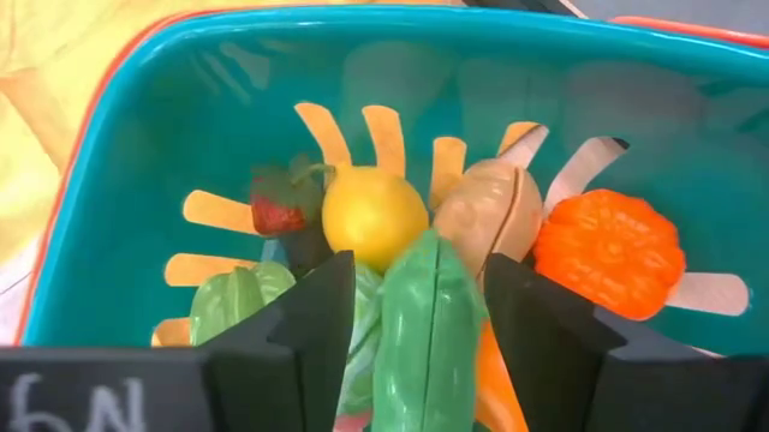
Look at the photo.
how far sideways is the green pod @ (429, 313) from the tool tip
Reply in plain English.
Lining my fingers up with the green pod @ (429, 313) takes a sideways move of 0.3 centimeters to the right.
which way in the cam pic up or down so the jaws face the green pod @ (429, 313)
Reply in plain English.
In the wrist camera image, pointing straight at the green pod @ (429, 313) requires the gripper to move down.
